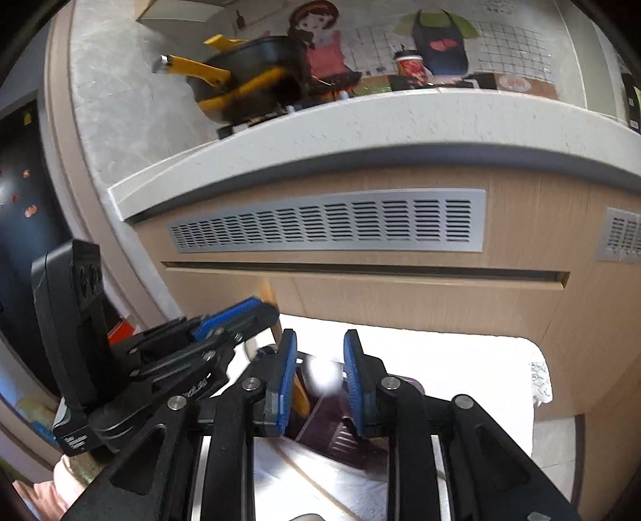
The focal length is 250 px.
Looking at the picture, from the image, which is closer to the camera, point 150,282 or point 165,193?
point 165,193

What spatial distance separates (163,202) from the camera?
1.436 ft

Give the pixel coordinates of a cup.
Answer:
(411,66)

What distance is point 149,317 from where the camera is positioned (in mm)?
614

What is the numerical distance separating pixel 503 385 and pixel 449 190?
266 mm

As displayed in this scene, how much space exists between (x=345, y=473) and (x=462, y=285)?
0.933 feet

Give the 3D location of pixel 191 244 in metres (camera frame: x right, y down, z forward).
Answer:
(-0.275, -0.059, 0.479)

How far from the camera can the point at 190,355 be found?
0.118 m

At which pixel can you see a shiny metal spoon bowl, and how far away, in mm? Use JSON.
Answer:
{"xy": [323, 375], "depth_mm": 228}

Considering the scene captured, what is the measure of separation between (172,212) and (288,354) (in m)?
0.484

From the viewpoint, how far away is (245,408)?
0.066 metres

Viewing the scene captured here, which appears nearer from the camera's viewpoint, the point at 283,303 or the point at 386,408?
the point at 386,408

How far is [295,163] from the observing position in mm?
288

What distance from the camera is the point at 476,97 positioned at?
145mm

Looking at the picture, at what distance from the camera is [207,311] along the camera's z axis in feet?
2.098

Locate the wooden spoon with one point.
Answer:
(301, 395)

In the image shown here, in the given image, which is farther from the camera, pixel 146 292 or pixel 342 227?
pixel 146 292

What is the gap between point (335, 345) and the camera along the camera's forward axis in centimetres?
38.8

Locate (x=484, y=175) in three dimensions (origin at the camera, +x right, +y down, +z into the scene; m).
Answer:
(0.177, -0.103, 0.206)

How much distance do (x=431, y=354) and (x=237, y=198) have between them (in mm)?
378
